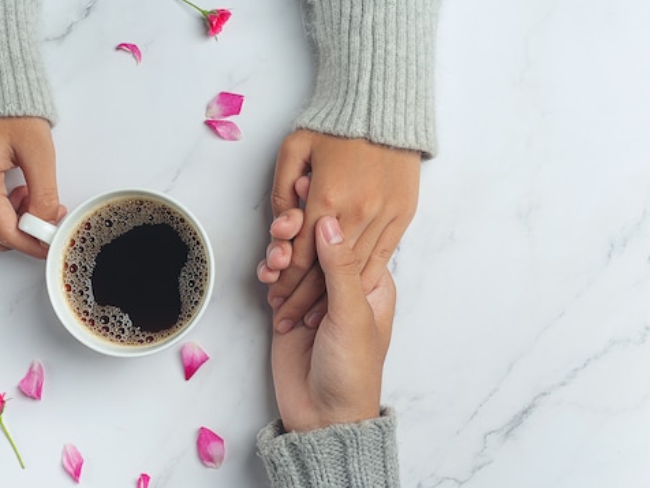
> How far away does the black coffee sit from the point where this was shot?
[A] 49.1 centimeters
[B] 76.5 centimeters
[B]
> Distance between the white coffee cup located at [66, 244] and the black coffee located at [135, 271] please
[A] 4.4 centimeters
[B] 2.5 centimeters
[A]
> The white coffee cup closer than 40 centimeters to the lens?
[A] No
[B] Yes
[A]
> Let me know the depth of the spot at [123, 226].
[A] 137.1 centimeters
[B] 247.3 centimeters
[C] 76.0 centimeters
[C]
